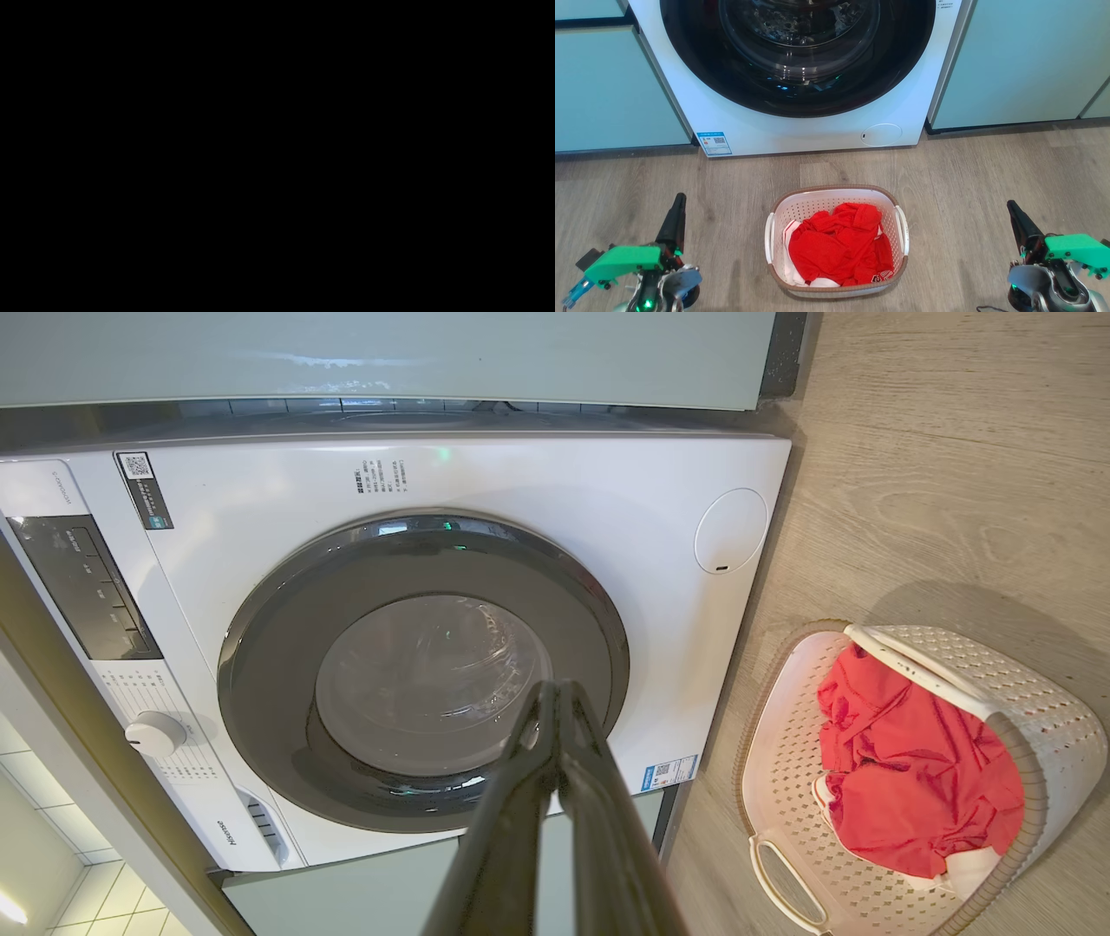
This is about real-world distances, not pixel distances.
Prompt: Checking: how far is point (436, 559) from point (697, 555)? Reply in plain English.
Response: Around 33cm, point to point.

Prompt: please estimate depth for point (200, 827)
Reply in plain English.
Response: Maybe 57cm.

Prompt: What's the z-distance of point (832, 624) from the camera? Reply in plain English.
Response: The depth is 36cm.

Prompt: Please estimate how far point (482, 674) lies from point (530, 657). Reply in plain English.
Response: I get 7cm.

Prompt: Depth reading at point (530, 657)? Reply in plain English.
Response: About 58cm.

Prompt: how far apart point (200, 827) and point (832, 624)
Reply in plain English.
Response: My estimate is 80cm.

